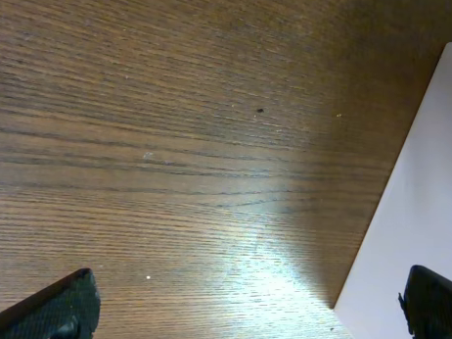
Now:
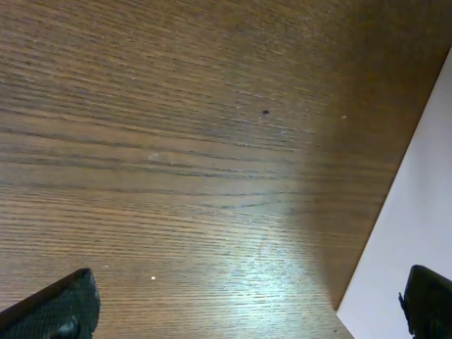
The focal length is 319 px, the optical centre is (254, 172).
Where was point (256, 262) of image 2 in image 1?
[252, 260]
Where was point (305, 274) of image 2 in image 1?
[301, 273]
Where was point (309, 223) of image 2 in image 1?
[305, 222]
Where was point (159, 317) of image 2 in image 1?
[155, 317]
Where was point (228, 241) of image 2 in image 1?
[224, 240]
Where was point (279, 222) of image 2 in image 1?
[274, 221]
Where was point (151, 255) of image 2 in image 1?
[146, 254]
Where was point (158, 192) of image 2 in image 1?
[153, 191]
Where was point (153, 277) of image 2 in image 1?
[148, 276]
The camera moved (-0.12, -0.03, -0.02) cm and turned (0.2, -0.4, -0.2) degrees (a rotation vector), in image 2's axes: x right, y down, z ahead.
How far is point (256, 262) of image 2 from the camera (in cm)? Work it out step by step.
Match in image 1: (252, 260)
Lens distortion: small
Corrected for the turn = (252, 260) rotated by (-0.2, 0.4, 0.2) degrees = (254, 261)
Parallax in x = 254 - 256 = -2 px, too small to triangulate
Depth by eye: about 18.5 cm
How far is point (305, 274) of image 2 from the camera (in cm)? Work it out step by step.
Match in image 1: (301, 273)
Lens distortion: small
Corrected for the turn = (301, 273) rotated by (-0.2, 0.4, 0.2) degrees = (303, 275)
Parallax in x = 303 - 305 = -2 px, too small to triangulate
Depth by eye: about 20.3 cm
